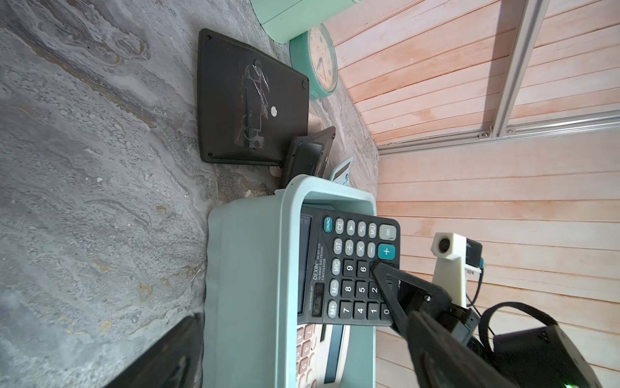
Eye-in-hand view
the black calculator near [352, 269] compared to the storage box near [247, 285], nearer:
the storage box
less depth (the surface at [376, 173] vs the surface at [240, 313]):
the surface at [240, 313]
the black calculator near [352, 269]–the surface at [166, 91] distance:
0.257 m
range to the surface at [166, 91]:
0.221 m
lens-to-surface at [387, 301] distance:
0.231 m
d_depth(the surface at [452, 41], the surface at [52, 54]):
0.332 m
